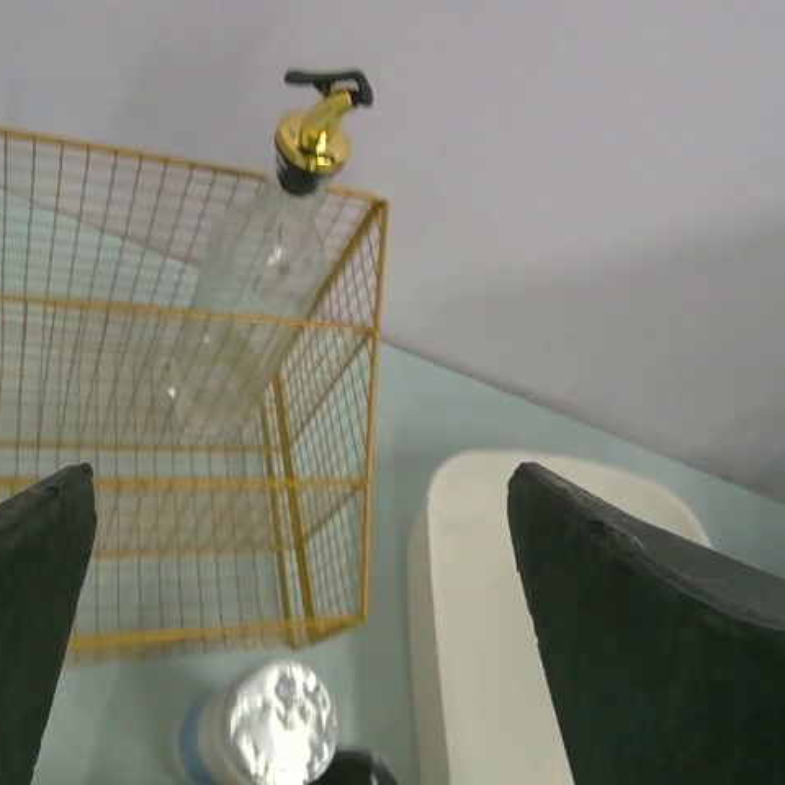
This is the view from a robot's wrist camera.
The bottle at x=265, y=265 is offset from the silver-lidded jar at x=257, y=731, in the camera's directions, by 0.2 centimetres to the right, 22.6 centimetres up and 3.9 centimetres forward.
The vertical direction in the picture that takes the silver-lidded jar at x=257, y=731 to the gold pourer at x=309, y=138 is up.
